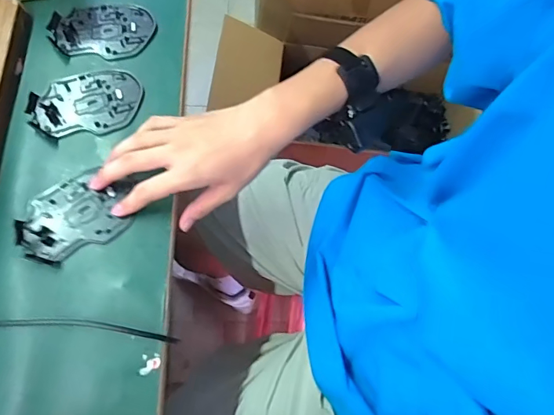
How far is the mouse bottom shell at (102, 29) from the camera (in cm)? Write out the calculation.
Opposite edges: (46, 29), (157, 29)
Real span: about 12.9 cm
Span in pixels = 157 - 46 = 111 px
Focal length: about 450 px
Distance from the camera = focal length * real span / span in pixels = 450 * 12.9 / 111 = 52.3 cm
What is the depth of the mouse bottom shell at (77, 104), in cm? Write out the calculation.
Opposite edges: (25, 113), (143, 98)
Real span: about 12.8 cm
Span in pixels = sqrt((143 - 25)^2 + (113 - 98)^2) = 119 px
Distance from the camera = focal length * real span / span in pixels = 450 * 12.8 / 119 = 48.4 cm
